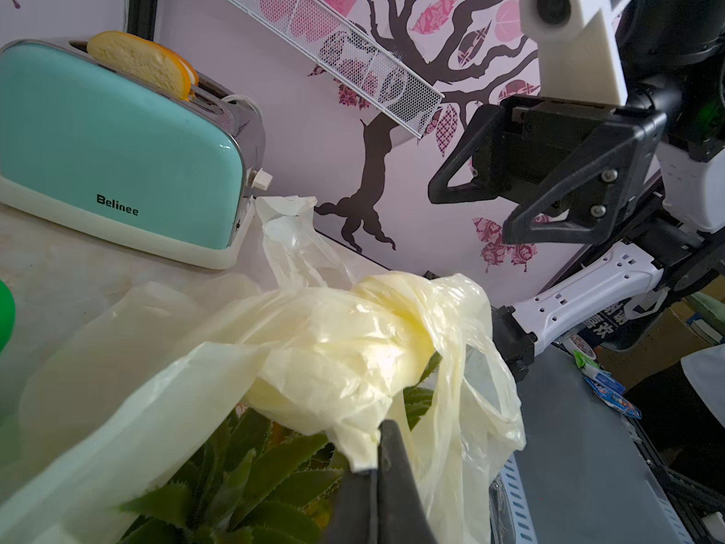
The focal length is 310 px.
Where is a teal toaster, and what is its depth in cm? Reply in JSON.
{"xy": [136, 166], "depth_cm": 35.5}
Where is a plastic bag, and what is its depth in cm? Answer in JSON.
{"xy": [318, 353], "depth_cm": 8.9}
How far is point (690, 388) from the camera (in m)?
0.90
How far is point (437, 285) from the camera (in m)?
0.12
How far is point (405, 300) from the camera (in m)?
0.11
